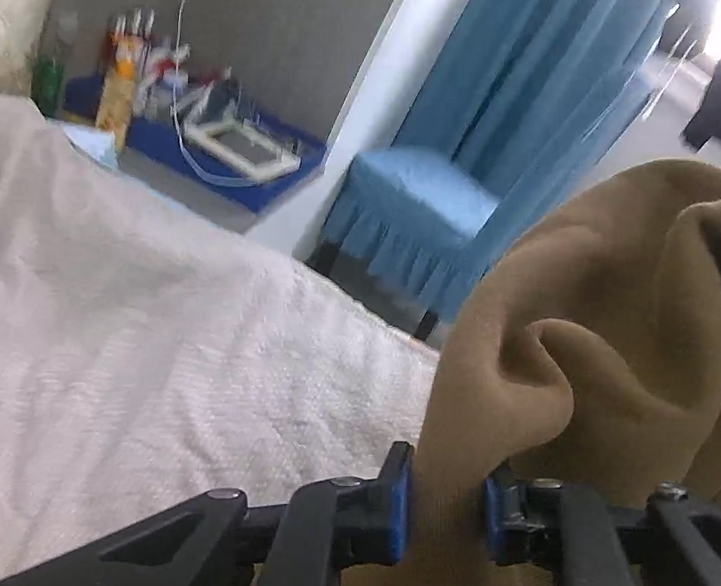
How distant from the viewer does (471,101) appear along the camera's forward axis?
1.867 metres

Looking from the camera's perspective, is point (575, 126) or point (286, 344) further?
point (575, 126)

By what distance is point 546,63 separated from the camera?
1721 millimetres

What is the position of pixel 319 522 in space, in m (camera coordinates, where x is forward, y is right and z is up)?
(0.086, -0.008, -0.037)

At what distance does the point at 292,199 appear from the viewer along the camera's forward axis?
3.455ft

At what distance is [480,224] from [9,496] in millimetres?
1218

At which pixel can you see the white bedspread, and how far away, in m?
(74, 342), 0.404 m

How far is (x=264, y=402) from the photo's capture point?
44.0cm

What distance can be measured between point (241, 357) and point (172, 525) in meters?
0.384

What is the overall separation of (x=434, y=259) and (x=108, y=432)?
1033 millimetres

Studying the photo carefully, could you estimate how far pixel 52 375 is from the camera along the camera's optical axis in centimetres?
37.5

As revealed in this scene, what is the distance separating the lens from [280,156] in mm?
987

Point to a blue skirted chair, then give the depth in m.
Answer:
(419, 214), 1.307 m

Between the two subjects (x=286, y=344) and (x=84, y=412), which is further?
(x=286, y=344)

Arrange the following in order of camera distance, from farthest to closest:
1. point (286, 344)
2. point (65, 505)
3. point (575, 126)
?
point (575, 126), point (286, 344), point (65, 505)

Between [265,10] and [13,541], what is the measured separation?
42.40 inches

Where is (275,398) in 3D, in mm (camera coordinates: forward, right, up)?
(447, -71, -85)

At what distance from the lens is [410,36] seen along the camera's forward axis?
125.6 centimetres

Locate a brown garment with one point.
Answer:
(675, 320)

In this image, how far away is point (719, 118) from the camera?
87.1cm
